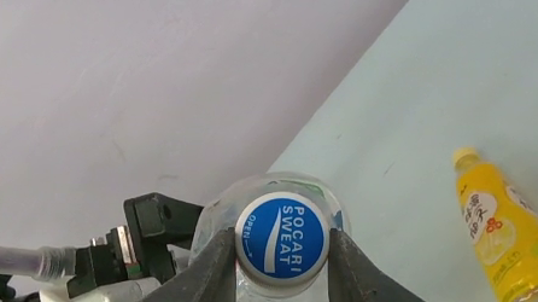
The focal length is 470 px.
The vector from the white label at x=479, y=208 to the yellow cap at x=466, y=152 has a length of 0.101 meters.
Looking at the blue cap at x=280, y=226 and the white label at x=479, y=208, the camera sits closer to the blue cap.
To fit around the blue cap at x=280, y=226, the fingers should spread 0.026 meters.
